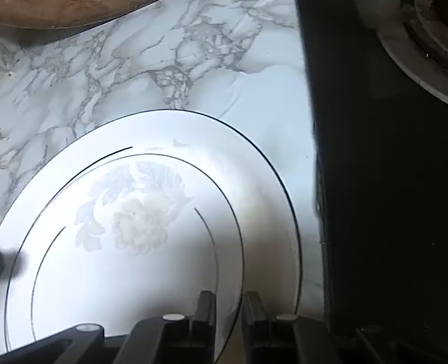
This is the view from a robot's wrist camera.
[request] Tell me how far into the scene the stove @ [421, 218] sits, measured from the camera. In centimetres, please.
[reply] 17.5 centimetres
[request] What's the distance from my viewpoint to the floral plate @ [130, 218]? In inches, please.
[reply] 8.9 inches
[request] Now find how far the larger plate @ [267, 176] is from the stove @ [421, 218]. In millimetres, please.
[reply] 80 millimetres
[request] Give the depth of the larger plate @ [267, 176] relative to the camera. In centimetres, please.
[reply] 17.2 centimetres
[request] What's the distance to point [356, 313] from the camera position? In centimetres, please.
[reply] 16.4 centimetres
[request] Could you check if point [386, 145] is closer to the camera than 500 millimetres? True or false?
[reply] true
